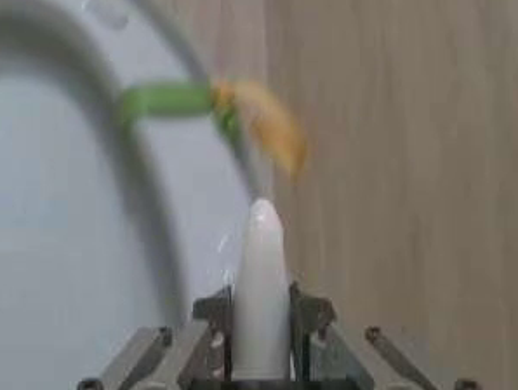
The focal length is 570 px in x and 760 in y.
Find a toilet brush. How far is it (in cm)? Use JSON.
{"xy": [261, 286], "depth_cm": 19.2}
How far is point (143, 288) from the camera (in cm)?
43.5
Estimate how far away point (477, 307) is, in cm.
63.3
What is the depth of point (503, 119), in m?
0.637
